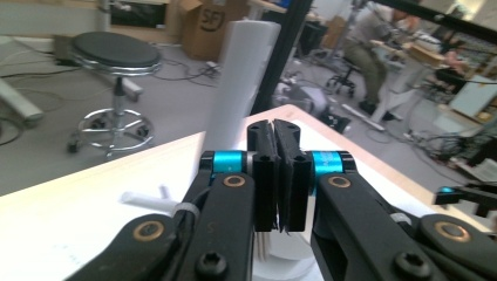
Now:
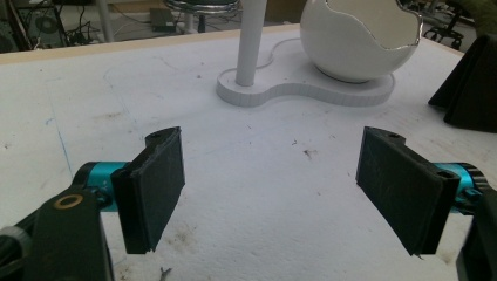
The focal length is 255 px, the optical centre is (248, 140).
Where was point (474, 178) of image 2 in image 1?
on the gripper
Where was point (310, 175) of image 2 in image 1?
out of view
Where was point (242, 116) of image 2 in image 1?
out of view
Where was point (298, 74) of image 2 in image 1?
hidden
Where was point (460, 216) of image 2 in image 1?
out of view
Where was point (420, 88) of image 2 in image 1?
hidden
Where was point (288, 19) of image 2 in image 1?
[212, 59]
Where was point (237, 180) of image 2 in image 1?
out of view
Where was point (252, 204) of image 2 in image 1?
out of view
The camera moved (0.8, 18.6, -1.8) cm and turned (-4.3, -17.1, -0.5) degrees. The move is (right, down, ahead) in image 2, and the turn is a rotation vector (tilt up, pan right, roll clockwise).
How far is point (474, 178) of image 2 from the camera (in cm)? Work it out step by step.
Match in image 1: it moves with the camera, so can't triangulate
Depth ≈ 7.5 cm
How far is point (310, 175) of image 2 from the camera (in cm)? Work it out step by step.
Match in image 1: out of view, so can't triangulate
Depth ≈ 20.8 cm
